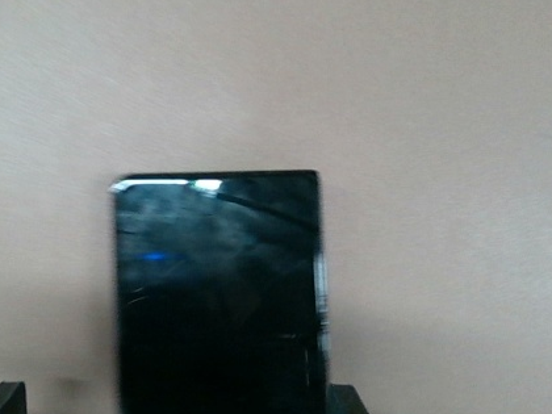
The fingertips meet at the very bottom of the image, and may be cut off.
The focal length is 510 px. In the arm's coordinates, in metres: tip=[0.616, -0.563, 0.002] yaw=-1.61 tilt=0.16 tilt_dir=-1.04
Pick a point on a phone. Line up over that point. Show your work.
Phone: at (220, 330)
Spot straight below the gripper: (178, 395)
Gap right in the picture ~ 0.013 m
Gap up in the picture ~ 0.022 m
Picture right, in the arm's axes = (cos(yaw), sin(yaw)) = (cos(-1.61), sin(-1.61)) = (-0.039, -0.999)
Picture up, in the arm's axes = (-sin(yaw), cos(yaw)) = (0.999, -0.039)
Move = gap right * picture right + gap up * picture up = 0.013 * (-0.039, -0.999) + 0.022 * (0.999, -0.039) = (0.021, -0.014) m
New position = tip + move = (0.616, -0.563) + (0.021, -0.014) = (0.637, -0.577) m
Length of the move = sqrt(0.021**2 + (-0.014)**2) = 0.025 m
Lined up before moving (within 0.02 m)? 0.025 >= 0.02, so no
